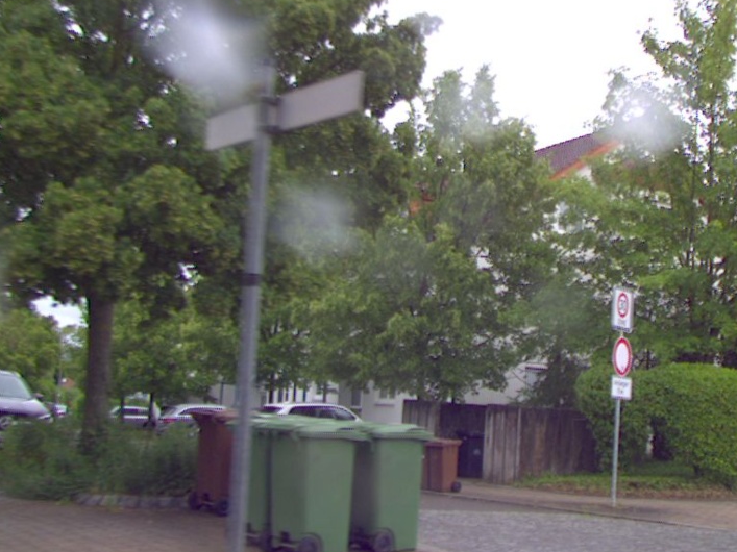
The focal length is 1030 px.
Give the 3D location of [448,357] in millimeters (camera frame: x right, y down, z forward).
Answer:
(1847, 1806, 23495)

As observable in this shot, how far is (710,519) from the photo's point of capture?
13.9m

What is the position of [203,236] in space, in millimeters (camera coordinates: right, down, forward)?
(-1519, -333, 9895)

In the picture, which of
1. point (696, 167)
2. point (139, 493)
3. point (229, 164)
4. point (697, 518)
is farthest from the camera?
point (696, 167)

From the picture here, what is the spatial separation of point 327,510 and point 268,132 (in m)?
4.43

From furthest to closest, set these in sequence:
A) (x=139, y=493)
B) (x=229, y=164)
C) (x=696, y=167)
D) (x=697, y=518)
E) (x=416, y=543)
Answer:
1. (x=696, y=167)
2. (x=697, y=518)
3. (x=139, y=493)
4. (x=229, y=164)
5. (x=416, y=543)

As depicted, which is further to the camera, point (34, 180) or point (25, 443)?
point (25, 443)

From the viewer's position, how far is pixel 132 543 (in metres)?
8.54

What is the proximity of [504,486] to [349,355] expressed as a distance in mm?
5408

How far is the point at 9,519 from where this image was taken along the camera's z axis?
31.3 ft

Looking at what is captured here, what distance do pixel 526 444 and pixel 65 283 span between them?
12394 mm

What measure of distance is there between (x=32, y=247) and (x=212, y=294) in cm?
167

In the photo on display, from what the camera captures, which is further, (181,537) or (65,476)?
(65,476)

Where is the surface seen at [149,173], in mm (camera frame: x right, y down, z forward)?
(-1913, -855, 9473)

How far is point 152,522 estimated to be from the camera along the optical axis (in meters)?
9.74

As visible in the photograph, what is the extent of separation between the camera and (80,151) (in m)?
9.94

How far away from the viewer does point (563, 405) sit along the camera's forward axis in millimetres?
24886

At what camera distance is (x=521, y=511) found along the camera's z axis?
13.5 metres

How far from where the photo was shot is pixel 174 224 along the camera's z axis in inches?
377

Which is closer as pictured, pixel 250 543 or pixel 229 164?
pixel 250 543

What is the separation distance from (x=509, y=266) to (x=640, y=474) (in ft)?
24.8

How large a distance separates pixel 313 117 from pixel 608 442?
54.9 ft

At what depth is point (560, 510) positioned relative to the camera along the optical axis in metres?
14.3
